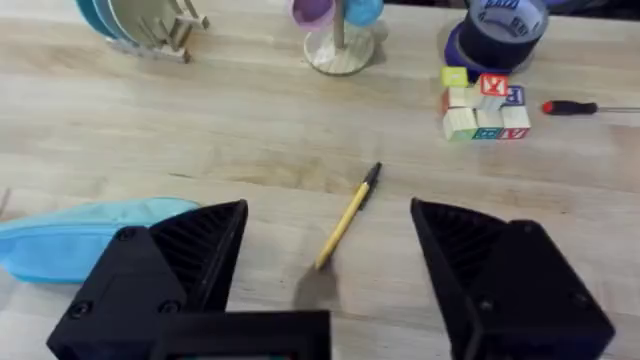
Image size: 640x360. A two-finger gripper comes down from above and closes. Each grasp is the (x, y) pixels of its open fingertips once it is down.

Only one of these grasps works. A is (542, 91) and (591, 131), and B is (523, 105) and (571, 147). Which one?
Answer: A

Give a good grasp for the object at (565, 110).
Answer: [[534, 111], [603, 109]]

